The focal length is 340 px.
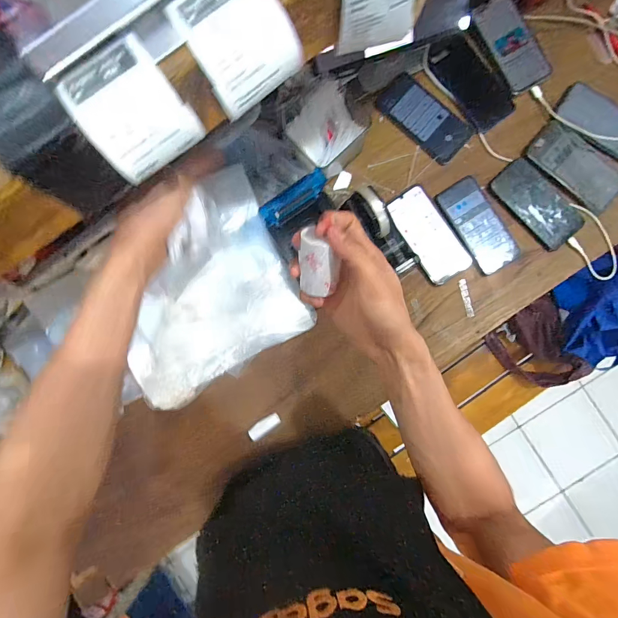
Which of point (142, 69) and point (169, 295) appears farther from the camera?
point (169, 295)

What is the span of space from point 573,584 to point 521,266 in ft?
1.54

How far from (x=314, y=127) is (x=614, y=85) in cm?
52.1

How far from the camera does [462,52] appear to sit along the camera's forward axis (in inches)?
22.69

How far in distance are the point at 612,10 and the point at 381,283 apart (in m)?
0.73

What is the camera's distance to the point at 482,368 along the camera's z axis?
2.944ft

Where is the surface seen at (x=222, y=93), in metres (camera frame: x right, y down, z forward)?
(-0.055, -0.134, 0.214)

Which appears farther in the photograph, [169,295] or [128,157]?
[169,295]

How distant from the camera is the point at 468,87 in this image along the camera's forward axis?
1.923ft

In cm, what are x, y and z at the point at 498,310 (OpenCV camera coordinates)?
(33.2, 0.4, 59.1)

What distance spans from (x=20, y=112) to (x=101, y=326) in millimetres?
150

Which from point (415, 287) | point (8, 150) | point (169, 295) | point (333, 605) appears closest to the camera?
point (8, 150)

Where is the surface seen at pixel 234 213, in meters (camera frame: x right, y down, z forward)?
(-0.121, -0.154, 0.549)

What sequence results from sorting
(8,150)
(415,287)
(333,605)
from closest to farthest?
(8,150)
(333,605)
(415,287)

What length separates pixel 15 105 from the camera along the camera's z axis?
0.19 metres

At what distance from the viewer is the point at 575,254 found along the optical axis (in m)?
0.58

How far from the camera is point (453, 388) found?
0.94 m

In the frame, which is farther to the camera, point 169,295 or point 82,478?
point 169,295

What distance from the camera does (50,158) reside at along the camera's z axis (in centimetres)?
20.0

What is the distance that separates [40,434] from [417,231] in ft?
1.83

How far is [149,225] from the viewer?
297 millimetres

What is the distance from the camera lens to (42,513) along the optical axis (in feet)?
0.75

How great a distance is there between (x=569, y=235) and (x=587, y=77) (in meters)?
0.28
